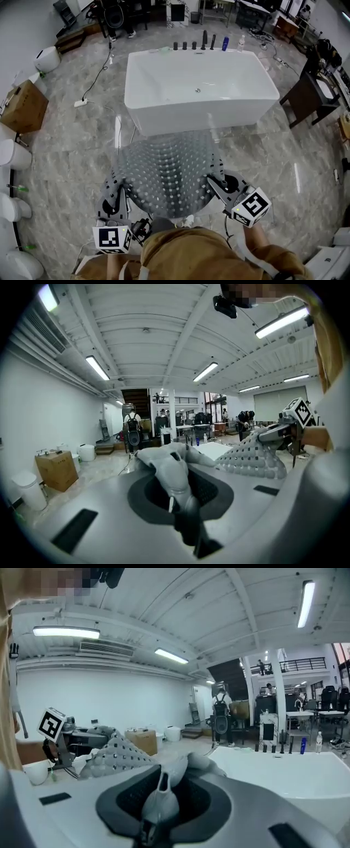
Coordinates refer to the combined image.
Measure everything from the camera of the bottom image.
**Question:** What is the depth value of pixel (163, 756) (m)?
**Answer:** The camera is 2.355 m from pixel (163, 756).

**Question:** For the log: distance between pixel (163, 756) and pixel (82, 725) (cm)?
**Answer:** My estimate is 218.9 cm.

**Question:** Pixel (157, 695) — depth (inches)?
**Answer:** The depth is 141.6 in.

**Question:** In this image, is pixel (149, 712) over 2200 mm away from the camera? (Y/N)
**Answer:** Y

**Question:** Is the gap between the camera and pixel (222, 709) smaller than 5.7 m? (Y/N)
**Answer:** Y

